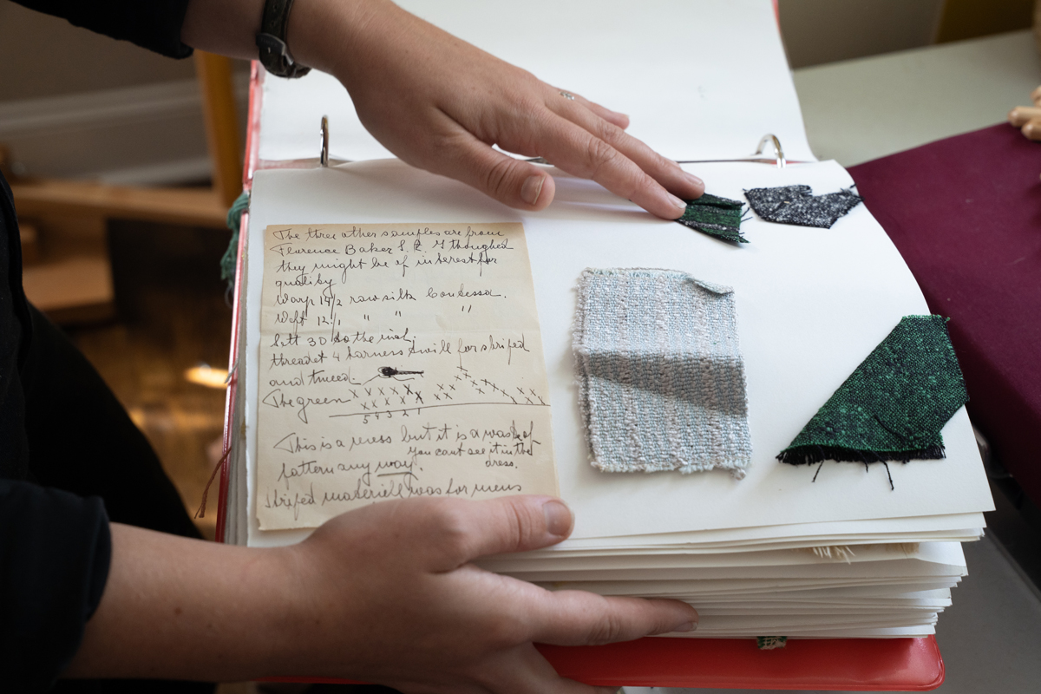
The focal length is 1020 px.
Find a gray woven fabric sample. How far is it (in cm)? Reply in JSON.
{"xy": [660, 372], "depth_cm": 39.9}
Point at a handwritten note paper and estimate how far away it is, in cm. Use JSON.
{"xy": [397, 369], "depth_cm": 39.8}
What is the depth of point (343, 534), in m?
0.349
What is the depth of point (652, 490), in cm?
37.8
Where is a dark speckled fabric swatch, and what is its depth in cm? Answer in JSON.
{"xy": [888, 401], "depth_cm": 39.1}
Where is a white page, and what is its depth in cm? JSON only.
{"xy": [777, 337], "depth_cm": 41.2}
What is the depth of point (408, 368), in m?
0.398
